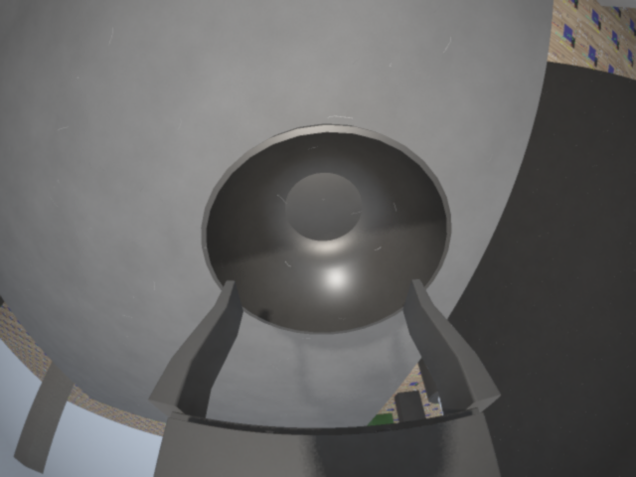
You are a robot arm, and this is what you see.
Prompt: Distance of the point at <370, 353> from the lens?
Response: Somewhere near 12.4 in.

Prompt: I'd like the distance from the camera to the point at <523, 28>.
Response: Roughly 4.5 in from the viewpoint.

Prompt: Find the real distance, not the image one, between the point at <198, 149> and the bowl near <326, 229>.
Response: About 4.3 in.

